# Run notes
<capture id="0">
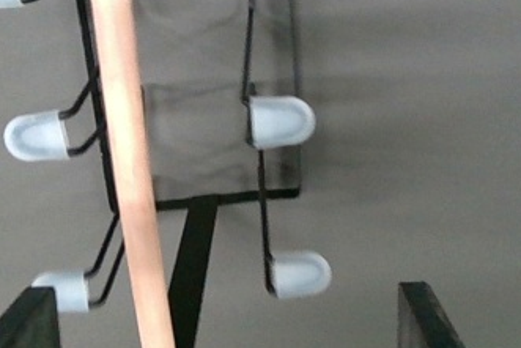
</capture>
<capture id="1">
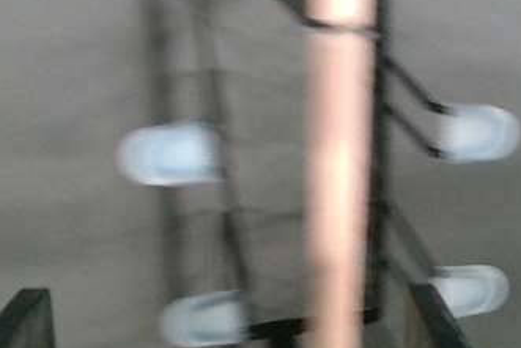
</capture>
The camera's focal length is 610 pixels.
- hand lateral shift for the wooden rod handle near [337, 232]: 3.3 cm to the right.
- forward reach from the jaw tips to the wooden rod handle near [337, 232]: 4.4 cm.
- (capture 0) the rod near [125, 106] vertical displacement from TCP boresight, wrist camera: 5.4 cm up.
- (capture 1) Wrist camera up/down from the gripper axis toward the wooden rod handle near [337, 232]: Up.
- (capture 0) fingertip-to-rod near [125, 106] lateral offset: 4.1 cm to the left.
